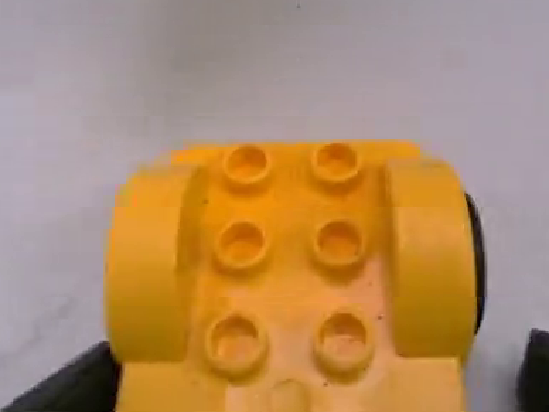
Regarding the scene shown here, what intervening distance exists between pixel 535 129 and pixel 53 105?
12.1 cm

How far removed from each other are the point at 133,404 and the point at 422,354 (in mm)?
41

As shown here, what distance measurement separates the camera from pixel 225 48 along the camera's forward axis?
150 mm

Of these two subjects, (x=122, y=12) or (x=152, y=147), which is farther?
(x=122, y=12)

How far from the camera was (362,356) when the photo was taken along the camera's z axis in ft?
0.255

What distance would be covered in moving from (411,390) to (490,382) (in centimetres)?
3.0

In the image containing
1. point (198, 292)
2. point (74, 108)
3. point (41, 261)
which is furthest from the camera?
point (74, 108)

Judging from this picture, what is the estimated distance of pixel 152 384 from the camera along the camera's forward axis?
0.081 m

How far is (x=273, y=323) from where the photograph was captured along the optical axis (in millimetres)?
84

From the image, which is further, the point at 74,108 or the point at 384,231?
the point at 74,108

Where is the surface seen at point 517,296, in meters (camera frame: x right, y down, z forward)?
(0.048, 0.018, 0.107)

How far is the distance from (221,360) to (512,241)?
2.66 inches

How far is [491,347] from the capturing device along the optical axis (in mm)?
103

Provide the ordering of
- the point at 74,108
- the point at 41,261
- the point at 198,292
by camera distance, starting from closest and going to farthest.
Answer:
the point at 198,292 → the point at 41,261 → the point at 74,108

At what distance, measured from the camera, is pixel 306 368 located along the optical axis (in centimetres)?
8.0

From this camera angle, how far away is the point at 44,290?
4.64 inches

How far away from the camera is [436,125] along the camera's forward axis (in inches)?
5.13

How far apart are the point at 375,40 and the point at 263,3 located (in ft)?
0.117

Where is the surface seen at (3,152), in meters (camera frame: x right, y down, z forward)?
(-0.065, -0.013, 0.138)

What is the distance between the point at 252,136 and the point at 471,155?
0.052m

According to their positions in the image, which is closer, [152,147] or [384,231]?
[384,231]

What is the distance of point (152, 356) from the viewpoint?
82 millimetres

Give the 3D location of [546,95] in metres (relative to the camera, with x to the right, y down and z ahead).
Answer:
(0.068, -0.028, 0.132)
